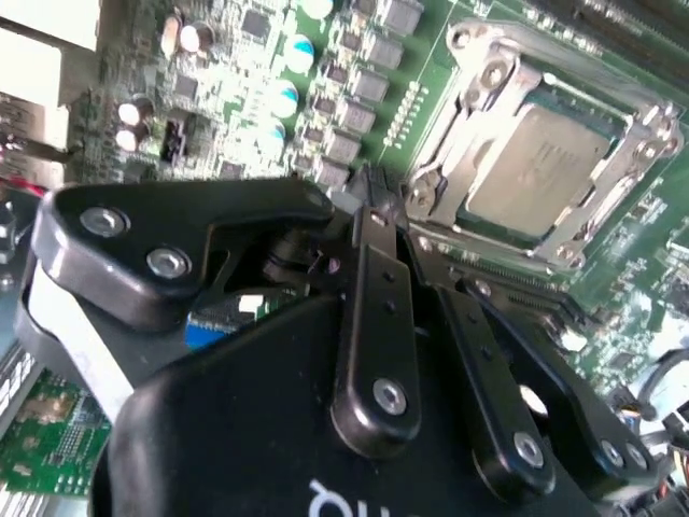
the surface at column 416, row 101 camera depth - 14.2 cm
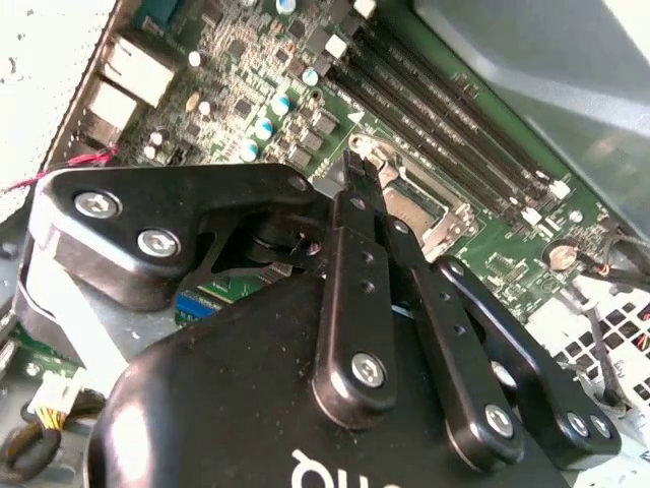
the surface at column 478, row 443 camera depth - 6.9 cm
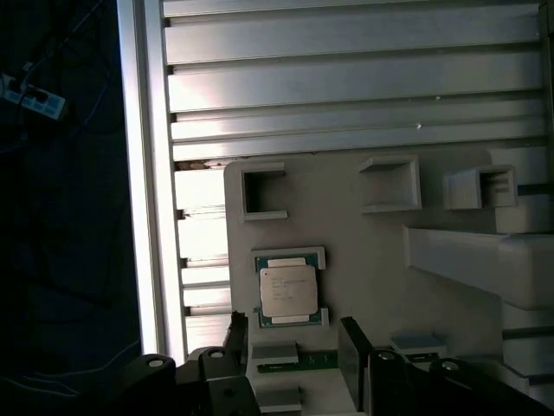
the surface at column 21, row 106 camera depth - 109.7 cm
